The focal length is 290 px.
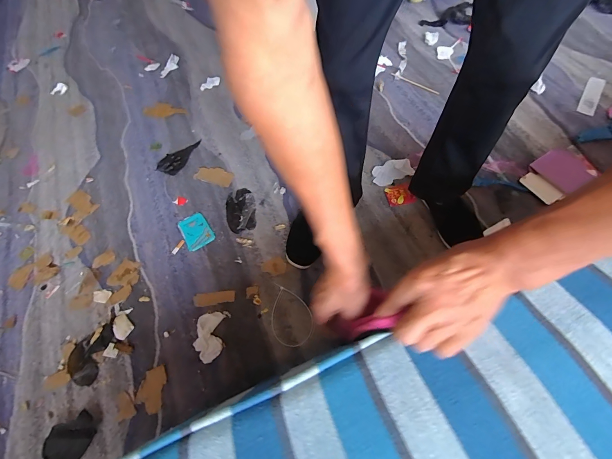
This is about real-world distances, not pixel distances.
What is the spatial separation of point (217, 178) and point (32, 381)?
0.64 metres

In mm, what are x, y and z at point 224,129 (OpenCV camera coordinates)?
(-277, -340, 980)

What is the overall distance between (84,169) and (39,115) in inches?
13.28

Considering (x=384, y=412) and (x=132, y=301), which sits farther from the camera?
(x=132, y=301)

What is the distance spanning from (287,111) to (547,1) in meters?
0.39

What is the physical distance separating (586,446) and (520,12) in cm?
48.2

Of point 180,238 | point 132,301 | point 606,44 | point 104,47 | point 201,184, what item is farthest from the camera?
point 104,47

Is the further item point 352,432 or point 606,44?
point 606,44

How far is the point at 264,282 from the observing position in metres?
0.74

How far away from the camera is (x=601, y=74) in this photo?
923mm

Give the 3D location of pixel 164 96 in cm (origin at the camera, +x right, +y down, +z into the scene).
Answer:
(-52.4, -49.4, 107.0)

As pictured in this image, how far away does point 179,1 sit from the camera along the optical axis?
52.67 inches

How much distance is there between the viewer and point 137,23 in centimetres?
128.7

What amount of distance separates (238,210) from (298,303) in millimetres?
323

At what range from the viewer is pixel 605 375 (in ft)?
0.86

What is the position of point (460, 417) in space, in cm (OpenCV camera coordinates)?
(13.6, 16.6, 25.5)

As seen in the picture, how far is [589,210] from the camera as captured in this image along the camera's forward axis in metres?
0.20

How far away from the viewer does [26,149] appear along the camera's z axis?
3.115 feet

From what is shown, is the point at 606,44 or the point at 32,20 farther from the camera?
the point at 32,20

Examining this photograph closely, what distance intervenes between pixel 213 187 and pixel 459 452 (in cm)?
81.7

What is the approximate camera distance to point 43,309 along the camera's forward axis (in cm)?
70.4

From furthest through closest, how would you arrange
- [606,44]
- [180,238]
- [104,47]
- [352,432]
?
[104,47] → [606,44] → [180,238] → [352,432]

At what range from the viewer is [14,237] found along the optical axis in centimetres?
79.2
